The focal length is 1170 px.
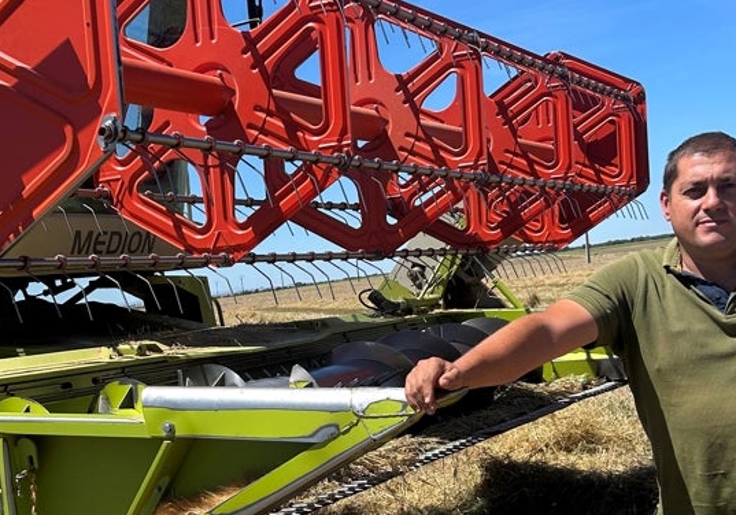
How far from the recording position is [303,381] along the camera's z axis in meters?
2.91

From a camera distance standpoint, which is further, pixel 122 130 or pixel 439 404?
pixel 122 130

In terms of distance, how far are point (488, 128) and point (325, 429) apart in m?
2.91

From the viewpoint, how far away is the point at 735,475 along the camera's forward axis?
2339 millimetres

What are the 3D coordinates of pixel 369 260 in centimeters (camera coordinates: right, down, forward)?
(0, 2, 504)

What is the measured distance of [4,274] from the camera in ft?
12.8

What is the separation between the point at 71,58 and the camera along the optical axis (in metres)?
2.98

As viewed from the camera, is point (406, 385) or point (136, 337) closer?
point (406, 385)

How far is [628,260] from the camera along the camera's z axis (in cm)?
254

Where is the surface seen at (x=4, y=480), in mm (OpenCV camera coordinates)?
(-891, 547, 2775)

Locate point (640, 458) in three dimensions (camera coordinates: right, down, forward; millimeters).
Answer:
(1297, 975, 5850)

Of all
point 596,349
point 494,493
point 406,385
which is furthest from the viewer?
point 494,493

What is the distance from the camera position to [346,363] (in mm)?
3822

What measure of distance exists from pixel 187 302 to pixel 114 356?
2.30m

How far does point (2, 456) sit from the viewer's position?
2.78 metres

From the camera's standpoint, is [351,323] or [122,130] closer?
[122,130]

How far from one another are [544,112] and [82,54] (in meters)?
3.32

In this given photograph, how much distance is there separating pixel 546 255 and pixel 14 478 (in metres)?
3.85

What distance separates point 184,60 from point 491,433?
1614 millimetres

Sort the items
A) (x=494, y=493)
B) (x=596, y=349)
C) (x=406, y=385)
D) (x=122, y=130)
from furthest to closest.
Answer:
(x=494, y=493)
(x=596, y=349)
(x=122, y=130)
(x=406, y=385)

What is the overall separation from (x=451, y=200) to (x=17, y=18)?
2411 millimetres

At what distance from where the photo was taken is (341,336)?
469 cm

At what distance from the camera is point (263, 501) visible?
2481mm
